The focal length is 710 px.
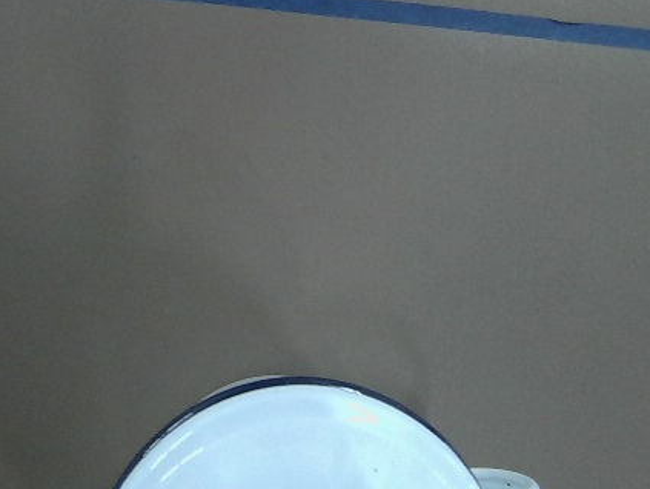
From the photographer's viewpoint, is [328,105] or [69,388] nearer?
[69,388]

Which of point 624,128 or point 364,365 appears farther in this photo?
point 624,128

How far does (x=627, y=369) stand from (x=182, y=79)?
0.224m

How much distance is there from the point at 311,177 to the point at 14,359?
141mm

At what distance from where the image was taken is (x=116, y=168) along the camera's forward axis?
289 millimetres

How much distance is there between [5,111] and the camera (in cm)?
28.5

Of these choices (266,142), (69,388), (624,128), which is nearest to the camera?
(69,388)

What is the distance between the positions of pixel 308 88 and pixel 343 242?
67 mm

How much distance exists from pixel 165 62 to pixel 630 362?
0.766 feet

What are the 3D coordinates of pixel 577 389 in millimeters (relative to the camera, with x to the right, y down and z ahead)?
(105, 61, 308)

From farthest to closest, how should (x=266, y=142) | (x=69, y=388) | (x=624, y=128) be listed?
1. (x=624, y=128)
2. (x=266, y=142)
3. (x=69, y=388)

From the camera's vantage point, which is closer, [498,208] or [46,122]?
[46,122]

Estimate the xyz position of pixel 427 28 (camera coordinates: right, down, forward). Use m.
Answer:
(0.045, -0.094, 0.314)

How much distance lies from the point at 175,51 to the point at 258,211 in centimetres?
7.6

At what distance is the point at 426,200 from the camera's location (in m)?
0.307

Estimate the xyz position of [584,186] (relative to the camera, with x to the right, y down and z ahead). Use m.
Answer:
(0.111, -0.025, 0.317)

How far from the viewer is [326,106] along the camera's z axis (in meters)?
0.305

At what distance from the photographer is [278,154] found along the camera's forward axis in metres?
0.300

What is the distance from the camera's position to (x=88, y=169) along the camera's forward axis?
288 millimetres

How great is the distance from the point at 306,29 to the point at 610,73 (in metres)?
0.136

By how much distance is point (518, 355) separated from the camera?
30.6 cm

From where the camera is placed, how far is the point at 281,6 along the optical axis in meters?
0.305

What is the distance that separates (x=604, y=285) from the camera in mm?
314
